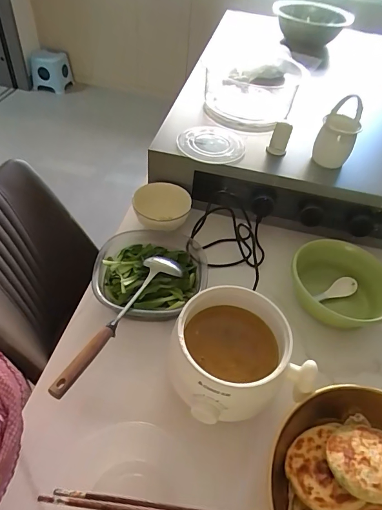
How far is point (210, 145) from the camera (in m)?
0.843
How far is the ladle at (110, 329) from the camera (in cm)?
62.4
